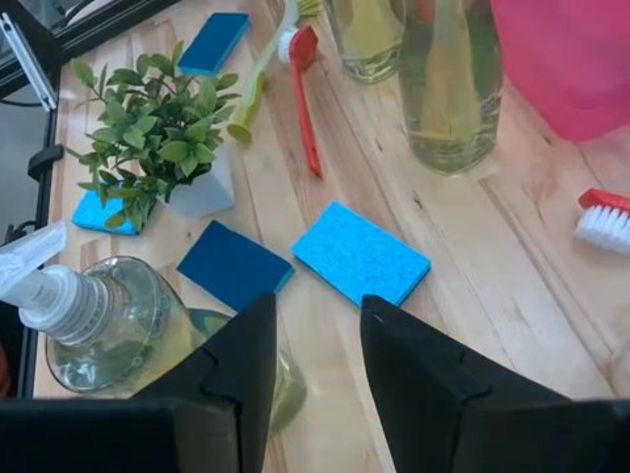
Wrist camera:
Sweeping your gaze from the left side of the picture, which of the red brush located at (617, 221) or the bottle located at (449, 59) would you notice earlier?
the bottle

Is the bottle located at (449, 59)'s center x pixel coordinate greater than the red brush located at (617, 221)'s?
no

